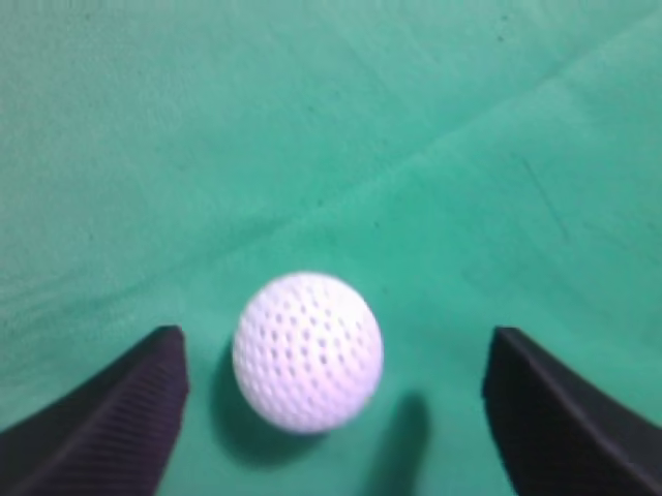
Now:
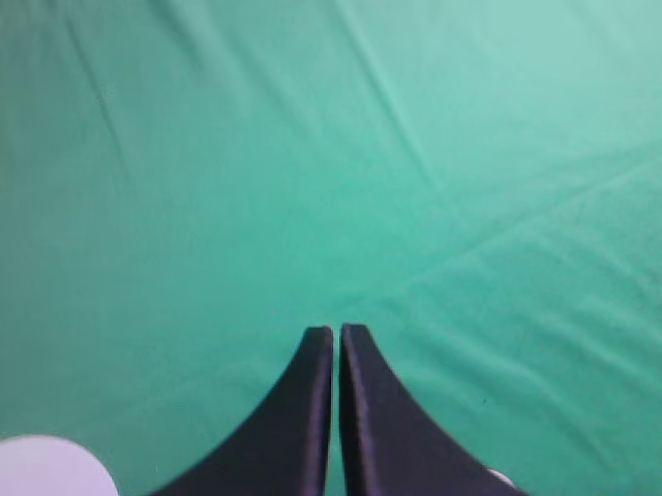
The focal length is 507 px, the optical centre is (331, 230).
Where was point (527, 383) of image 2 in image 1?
[652, 396]
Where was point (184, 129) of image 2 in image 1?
out of view
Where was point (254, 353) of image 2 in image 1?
[25, 383]
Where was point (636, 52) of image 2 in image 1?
out of view
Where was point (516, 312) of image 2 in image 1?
[650, 239]
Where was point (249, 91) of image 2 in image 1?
out of view
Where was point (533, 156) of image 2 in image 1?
out of view
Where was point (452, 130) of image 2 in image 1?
out of view
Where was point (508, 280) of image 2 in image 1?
[640, 161]
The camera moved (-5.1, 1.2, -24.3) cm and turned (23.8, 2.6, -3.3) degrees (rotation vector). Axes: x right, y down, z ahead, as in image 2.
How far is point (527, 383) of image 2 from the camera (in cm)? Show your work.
Same point in image 1: (652, 396)
Lens distortion: small
Corrected for the turn = (652, 396) rotated by (-23.8, -2.6, 3.3) degrees = (685, 699)
Parallax in y = 699 - 383 = 316 px
Pixels from centre = 699 - 230 = 469 px
Depth = (focal length · move down - pixels from centre · move ahead) / parallax = (507 · 1.2 - 469 · (-24.3)) / 316 = (608.4 - (-11396.7)) / 316 = 12005.1 / 316 = 38.0 cm
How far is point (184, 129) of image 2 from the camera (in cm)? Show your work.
Same point in image 1: out of view, so can't triangulate
Depth ≈ 41.0 cm
